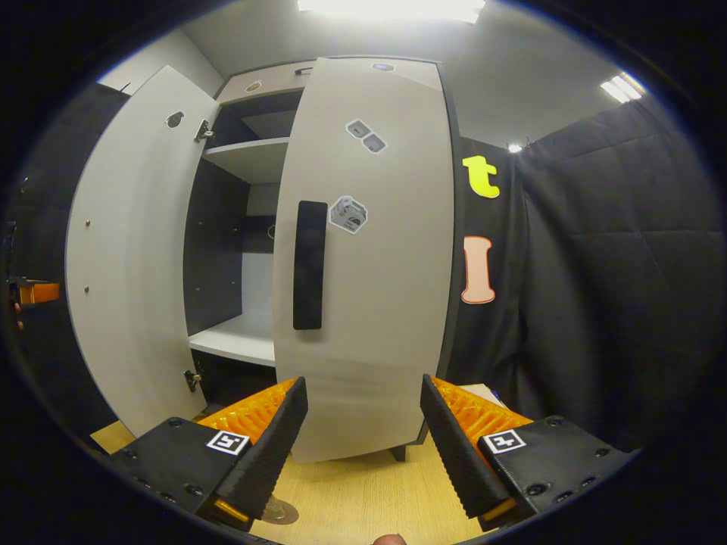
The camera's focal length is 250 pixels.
depth to the surface at <538, 272>:
864 mm
camera range to the surface at <348, 400>:
335 mm
measured distance the surface at <174, 174> to the surface at <385, 235>:
426 mm
closest between the surface at <181, 272> and the surface at <507, 201>:
the surface at <181, 272>
